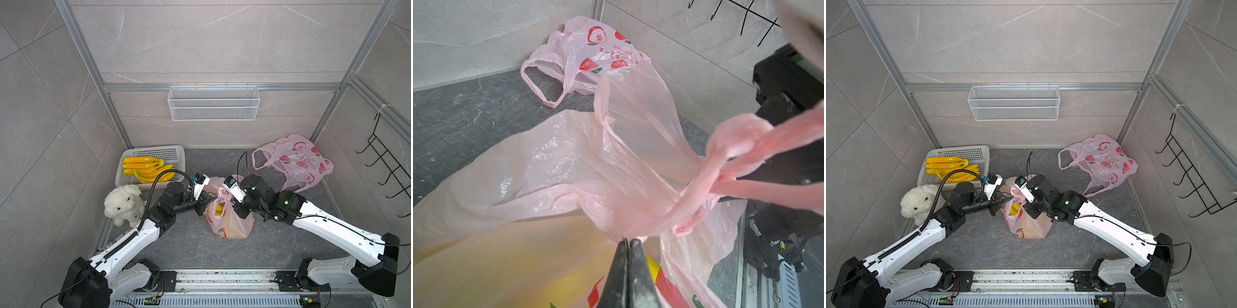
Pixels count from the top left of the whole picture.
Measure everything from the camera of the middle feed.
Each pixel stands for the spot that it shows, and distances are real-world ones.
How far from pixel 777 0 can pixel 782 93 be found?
0.215ft

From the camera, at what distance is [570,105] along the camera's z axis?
0.513 metres

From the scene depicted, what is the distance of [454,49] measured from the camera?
1.440ft

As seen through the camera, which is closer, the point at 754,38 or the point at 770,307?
the point at 770,307

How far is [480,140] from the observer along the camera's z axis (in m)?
0.369

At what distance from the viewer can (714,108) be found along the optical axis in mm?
659

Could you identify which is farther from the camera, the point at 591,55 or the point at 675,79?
the point at 675,79

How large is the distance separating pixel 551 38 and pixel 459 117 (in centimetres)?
34.7

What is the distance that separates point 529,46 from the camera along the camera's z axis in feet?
1.901

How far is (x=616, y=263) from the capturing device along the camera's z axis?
7.8 cm

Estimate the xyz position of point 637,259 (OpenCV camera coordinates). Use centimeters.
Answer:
(0.8, 4.1, 7.8)

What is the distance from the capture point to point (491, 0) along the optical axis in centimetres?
44.1

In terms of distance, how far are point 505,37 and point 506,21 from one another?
0.036 meters

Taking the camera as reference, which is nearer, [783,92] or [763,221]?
[783,92]

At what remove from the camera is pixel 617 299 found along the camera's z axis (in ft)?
0.203

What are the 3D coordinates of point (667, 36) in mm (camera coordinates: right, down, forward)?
(171, -385, 632)

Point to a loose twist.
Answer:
(718,173)

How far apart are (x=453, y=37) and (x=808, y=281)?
2.998ft
